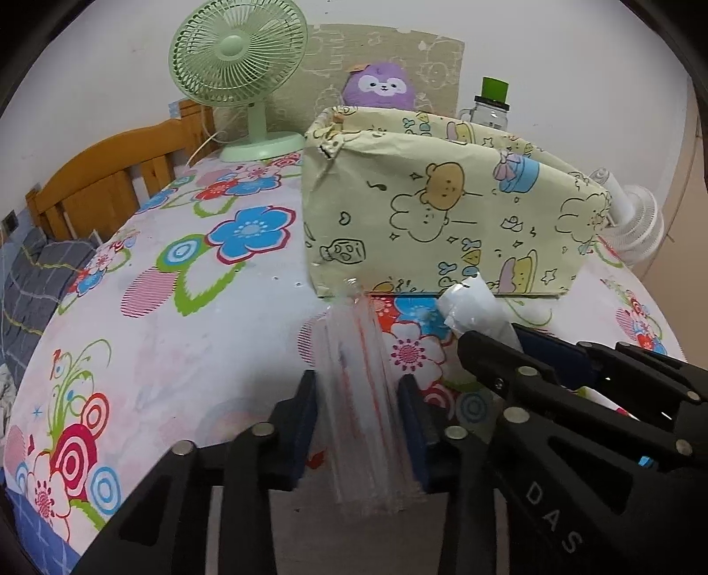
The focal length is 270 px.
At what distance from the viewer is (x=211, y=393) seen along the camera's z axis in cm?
11.9

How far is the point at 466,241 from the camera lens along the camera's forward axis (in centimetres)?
13.2

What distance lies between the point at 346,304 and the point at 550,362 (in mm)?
99

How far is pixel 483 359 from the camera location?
102mm

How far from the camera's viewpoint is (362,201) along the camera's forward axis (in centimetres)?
11.2

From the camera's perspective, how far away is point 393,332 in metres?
0.15

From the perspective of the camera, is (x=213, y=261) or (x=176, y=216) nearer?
(x=213, y=261)

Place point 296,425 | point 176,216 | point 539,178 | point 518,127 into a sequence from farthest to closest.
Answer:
point 518,127
point 176,216
point 539,178
point 296,425

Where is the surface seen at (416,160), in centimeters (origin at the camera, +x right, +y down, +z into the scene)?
(2.4, -6.1, 9.7)

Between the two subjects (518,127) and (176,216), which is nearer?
(176,216)

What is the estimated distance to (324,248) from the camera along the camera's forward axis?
133mm

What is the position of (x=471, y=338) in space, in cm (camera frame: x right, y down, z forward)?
(5.1, 1.3, 11.4)

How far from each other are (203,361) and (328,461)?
0.09 meters

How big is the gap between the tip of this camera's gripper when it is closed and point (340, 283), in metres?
0.06

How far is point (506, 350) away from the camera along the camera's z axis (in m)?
0.09

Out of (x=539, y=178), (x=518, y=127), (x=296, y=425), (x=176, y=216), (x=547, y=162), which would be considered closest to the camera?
(x=296, y=425)

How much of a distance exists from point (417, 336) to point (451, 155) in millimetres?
96

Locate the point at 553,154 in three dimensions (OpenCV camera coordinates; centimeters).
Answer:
(54.1, -42.6, 51.3)

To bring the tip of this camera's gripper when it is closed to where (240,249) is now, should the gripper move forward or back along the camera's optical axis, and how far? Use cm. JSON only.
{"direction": "forward", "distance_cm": 7.1}

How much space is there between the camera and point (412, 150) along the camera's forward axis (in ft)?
0.31

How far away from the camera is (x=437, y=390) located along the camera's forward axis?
127 mm

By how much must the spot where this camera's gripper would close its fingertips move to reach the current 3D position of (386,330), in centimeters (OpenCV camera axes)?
(1.7, -2.3, 2.1)

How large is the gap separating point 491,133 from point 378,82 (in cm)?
31.2

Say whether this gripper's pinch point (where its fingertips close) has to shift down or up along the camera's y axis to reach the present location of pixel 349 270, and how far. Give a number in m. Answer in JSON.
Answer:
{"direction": "up", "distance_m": 0.055}

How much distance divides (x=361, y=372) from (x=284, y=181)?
0.28 m

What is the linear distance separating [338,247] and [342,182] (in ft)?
0.12

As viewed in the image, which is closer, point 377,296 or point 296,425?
point 296,425
